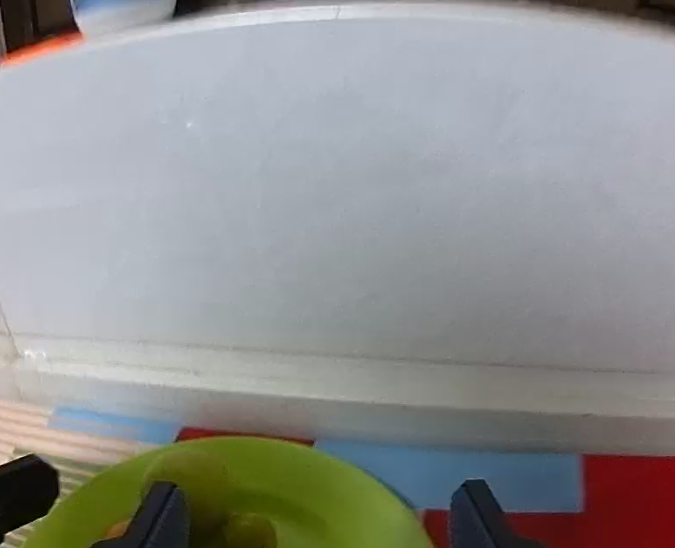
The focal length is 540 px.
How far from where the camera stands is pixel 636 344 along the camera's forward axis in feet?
0.871

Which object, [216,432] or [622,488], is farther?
[216,432]

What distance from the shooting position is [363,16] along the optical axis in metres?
0.216

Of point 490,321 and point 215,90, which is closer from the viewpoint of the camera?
point 215,90

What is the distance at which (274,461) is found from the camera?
0.925ft

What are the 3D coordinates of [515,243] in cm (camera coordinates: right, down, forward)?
(8.7, -1.7, 25.3)

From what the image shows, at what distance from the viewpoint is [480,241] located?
10.09 inches

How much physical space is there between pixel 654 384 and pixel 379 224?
188 millimetres

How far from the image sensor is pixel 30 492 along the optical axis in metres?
0.112

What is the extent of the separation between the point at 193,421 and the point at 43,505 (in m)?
0.205

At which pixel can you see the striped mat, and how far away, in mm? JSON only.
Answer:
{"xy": [657, 512], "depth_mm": 236}

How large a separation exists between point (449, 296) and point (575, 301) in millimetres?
68

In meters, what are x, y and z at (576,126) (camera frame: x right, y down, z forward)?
(0.109, -0.070, 0.221)

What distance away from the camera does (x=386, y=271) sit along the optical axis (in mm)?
272

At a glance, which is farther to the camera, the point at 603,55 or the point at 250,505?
the point at 250,505

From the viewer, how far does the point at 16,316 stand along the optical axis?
330 mm

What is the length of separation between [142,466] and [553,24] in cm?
31.0

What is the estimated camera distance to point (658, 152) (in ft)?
0.714
